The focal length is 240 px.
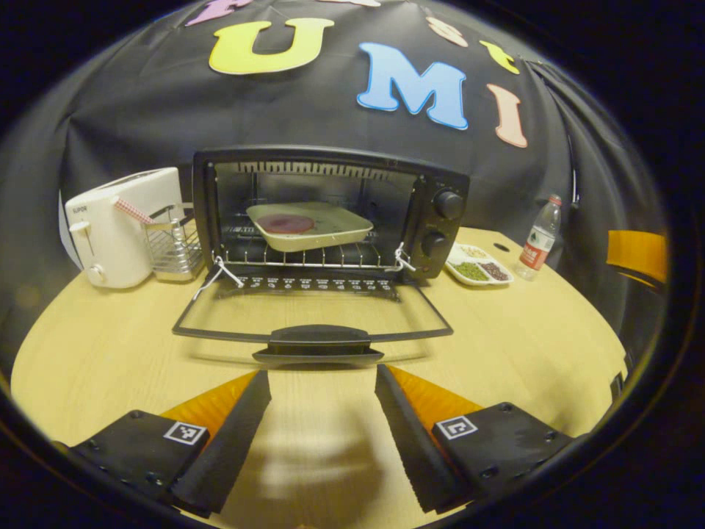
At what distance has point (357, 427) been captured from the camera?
0.508 feet

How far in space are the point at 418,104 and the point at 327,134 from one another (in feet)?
0.959

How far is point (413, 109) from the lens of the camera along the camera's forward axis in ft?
1.645

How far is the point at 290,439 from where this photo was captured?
135 millimetres

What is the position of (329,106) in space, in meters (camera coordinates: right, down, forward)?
(-0.037, -0.447, 0.458)

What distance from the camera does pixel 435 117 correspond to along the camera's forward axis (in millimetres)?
523

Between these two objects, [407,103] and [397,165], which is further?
[407,103]

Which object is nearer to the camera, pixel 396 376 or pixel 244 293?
pixel 396 376

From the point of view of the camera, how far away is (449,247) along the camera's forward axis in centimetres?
32.4

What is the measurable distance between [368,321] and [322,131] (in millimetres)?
506

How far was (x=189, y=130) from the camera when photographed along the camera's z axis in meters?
0.387

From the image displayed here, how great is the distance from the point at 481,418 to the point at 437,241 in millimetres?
269

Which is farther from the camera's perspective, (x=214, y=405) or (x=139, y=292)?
(x=139, y=292)

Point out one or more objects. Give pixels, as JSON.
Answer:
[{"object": "open electric oven", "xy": [329, 220]}]

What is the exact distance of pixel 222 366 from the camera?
7.44 inches

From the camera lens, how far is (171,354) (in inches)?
7.15

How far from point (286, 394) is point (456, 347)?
20.6cm

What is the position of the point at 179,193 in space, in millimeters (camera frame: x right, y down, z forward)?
(-351, -174, 370)
